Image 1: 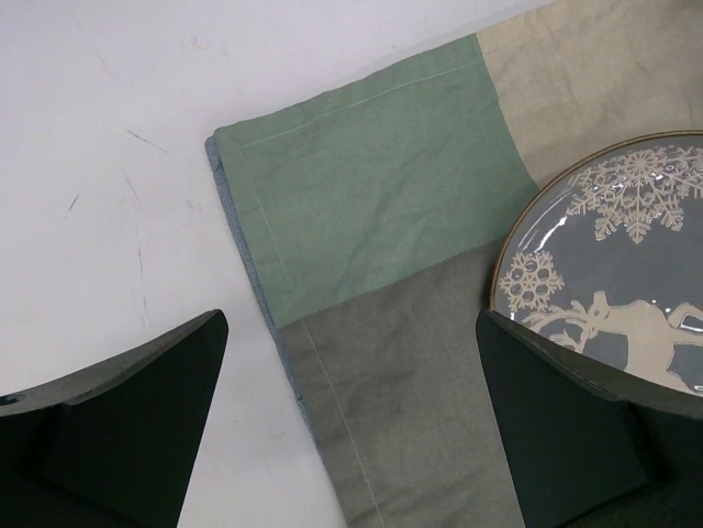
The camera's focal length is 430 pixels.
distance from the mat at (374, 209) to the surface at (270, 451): 7.3 in.
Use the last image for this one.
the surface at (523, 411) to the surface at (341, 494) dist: 8.4 in.
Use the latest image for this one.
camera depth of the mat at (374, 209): 12.3 in.
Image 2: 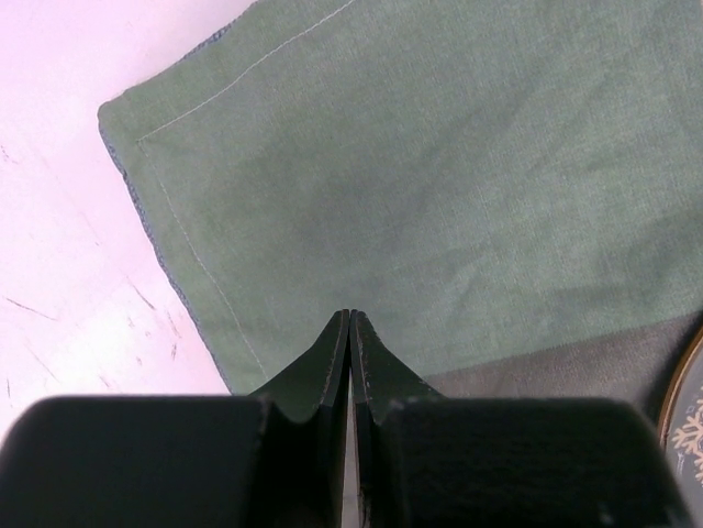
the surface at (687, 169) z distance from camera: 5.0 in.
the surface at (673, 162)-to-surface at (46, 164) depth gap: 3.8 in.
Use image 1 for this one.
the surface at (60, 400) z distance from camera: 2.9 in.
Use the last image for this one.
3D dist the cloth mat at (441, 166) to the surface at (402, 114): 0.9 in.
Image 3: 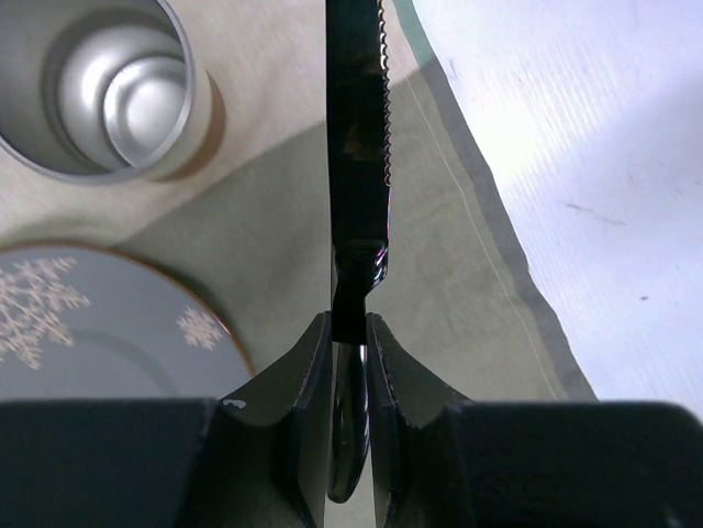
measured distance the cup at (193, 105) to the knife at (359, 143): 2.7 in.
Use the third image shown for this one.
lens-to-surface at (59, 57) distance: 7.1 in.
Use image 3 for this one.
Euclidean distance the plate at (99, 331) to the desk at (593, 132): 11.8 in.
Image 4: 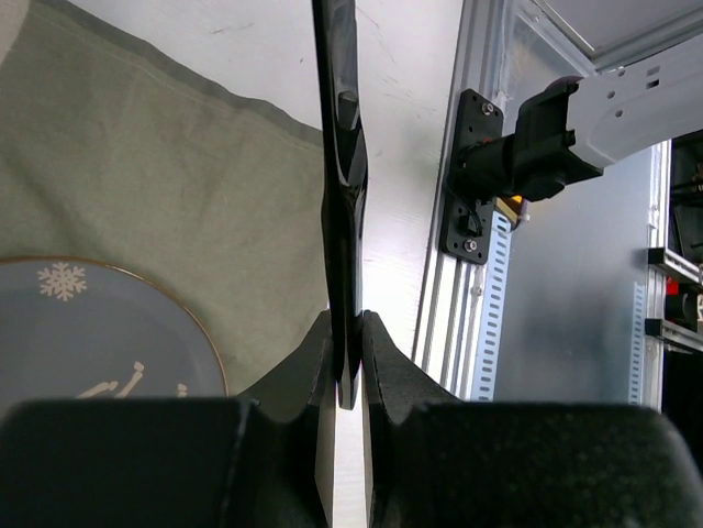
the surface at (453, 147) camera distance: 19.1 in.
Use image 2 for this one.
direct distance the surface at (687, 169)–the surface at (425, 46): 3.5 in.
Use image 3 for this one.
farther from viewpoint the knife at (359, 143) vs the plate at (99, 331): The plate.
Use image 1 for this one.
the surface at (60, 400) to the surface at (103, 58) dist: 15.1 in.
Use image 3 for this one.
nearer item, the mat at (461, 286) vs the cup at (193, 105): The cup.
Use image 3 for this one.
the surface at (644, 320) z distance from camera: 10.5 in.
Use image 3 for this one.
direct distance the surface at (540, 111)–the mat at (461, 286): 4.3 in.
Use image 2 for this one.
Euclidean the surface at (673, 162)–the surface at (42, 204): 11.3 in.
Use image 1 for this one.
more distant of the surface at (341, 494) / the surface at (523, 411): The surface at (341, 494).
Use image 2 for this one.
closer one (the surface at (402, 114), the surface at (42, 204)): The surface at (402, 114).
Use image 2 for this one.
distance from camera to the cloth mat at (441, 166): 6.0 in.
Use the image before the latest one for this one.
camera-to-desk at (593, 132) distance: 9.8 in.
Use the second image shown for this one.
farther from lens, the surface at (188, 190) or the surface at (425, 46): The surface at (188, 190).
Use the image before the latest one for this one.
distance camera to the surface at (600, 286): 10.3 in.
